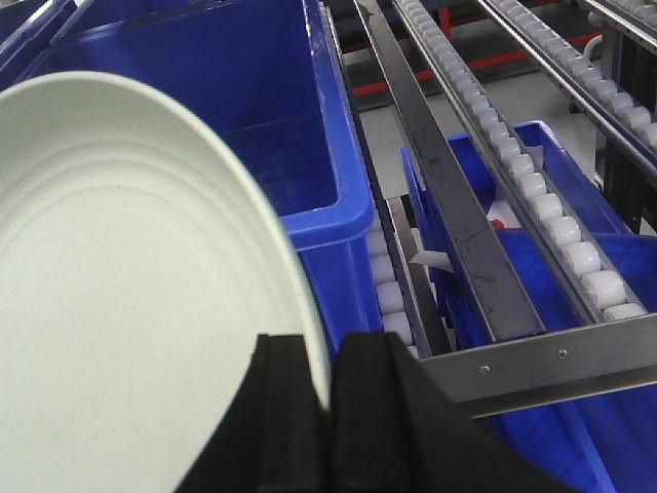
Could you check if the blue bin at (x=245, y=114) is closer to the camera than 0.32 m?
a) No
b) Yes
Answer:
a
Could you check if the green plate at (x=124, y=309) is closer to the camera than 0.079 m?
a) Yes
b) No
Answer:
b
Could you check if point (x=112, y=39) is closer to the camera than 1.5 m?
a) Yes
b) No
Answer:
a
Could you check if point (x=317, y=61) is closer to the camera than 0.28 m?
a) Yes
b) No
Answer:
b
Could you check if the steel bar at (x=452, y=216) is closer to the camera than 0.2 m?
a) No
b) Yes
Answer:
a
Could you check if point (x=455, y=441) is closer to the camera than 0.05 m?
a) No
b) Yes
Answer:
a
